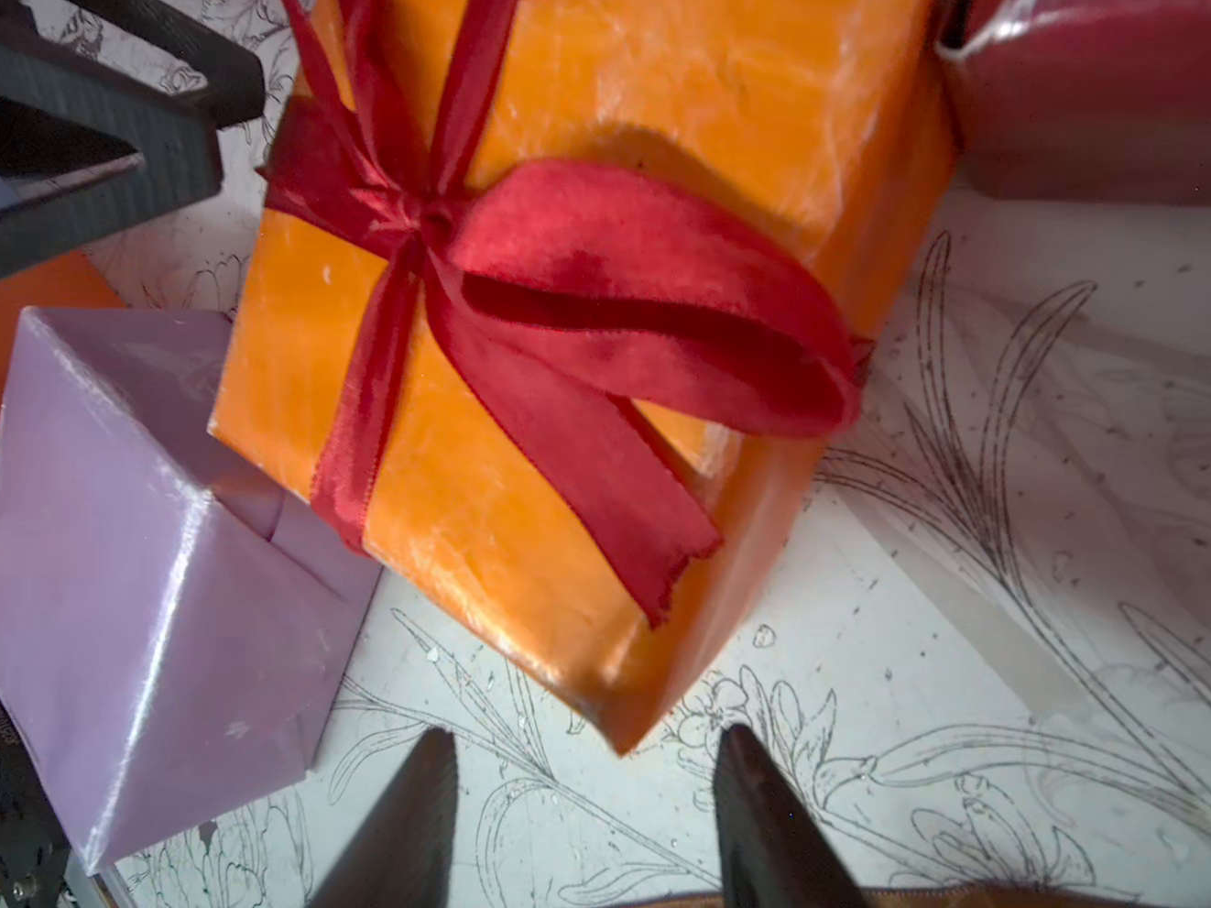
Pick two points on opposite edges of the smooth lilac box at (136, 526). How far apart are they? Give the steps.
Physical size ≈ 18.5 cm
Opposite edges: (29, 309), (268, 793)
Size in the image = √((268 - 29)² + (793 - 309)²) = 540 px
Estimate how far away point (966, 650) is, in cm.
14.5
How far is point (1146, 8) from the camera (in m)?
0.076
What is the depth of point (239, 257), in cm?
29.2
